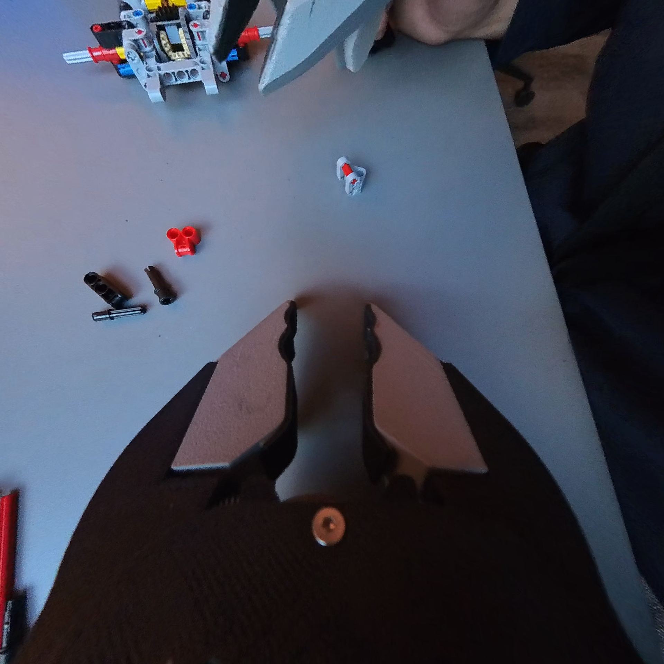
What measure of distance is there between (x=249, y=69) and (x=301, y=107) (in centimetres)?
4.9

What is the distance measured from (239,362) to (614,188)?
0.20 metres

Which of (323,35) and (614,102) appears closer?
(323,35)

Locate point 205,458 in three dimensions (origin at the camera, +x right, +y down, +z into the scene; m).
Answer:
(-0.029, 0.029, 0.065)

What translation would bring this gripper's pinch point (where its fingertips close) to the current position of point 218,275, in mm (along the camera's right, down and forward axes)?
(-64, -17, 5)

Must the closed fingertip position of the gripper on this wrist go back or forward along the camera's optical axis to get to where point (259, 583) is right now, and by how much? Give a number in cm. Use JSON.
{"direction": "back", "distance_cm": 10.9}

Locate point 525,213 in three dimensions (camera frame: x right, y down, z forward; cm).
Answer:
(12.2, -7.5, 17.6)

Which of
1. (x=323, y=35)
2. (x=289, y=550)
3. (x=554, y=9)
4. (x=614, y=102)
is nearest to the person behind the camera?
(x=289, y=550)

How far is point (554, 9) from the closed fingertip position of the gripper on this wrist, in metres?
0.25

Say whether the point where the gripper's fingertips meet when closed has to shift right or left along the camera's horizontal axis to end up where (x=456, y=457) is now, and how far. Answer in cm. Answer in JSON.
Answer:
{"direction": "right", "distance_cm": 2.9}

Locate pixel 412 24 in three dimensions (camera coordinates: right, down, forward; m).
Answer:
(0.055, -0.212, 0.192)

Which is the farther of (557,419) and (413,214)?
(413,214)

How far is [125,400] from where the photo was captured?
13.9cm

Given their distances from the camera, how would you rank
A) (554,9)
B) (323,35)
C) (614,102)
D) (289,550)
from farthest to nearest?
1. (554,9)
2. (614,102)
3. (323,35)
4. (289,550)

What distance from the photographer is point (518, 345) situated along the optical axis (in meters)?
0.15

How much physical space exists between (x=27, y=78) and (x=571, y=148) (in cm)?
35.8

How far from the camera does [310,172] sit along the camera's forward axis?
177 millimetres

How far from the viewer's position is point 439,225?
6.74 inches

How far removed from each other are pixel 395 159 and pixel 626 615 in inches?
10.33

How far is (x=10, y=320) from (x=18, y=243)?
0.149ft

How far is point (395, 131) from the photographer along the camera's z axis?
18.7cm

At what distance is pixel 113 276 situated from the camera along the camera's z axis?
0.15m

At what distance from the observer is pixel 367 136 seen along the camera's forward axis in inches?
7.29

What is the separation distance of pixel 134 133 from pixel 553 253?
277 millimetres

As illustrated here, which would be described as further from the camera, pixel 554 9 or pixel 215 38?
pixel 554 9

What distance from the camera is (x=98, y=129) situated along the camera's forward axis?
0.18m

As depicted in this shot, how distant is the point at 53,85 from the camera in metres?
0.18
